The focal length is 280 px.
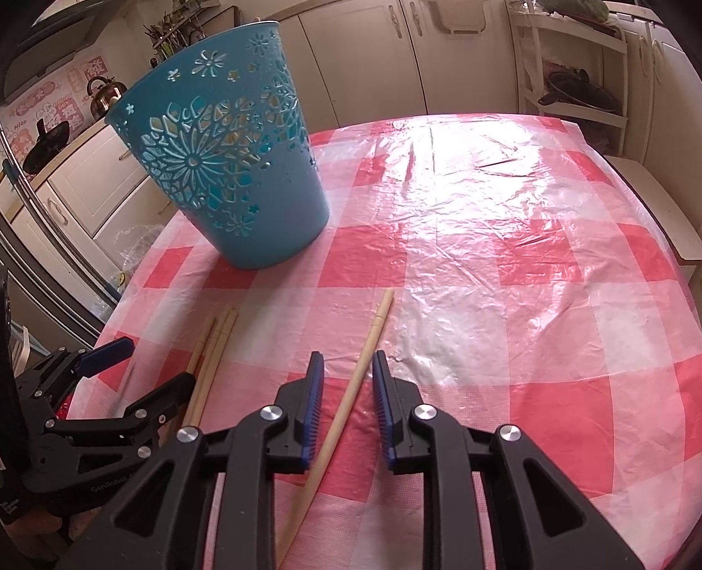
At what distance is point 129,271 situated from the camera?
716 millimetres

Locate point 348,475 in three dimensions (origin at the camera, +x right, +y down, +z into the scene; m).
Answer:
(-0.001, 0.082, 0.098)

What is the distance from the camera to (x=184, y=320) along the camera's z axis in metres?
0.192

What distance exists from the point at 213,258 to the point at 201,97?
160 mm

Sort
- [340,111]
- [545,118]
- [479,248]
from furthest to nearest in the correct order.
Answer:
[340,111] > [545,118] > [479,248]

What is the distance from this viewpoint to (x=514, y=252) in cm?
14.7

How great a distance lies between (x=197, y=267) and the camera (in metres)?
0.234

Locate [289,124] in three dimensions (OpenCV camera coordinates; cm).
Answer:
(-3.8, -9.9, 14.6)

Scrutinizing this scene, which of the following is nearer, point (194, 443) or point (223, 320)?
point (194, 443)

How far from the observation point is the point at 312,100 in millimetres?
962

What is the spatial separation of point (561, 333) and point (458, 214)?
0.356 ft

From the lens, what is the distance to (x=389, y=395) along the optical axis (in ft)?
0.294

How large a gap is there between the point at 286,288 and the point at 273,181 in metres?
0.071

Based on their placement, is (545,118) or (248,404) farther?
(545,118)

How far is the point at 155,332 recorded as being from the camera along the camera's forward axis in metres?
0.194

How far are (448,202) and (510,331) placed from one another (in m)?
0.111

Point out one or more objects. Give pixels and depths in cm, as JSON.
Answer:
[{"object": "checked tablecloth", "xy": [507, 271], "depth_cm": 14.1}, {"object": "single chopstick", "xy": [363, 365], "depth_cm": 13.1}, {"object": "blue basket", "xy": [223, 172], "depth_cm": 13.5}]

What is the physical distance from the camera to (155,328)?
19.7 cm
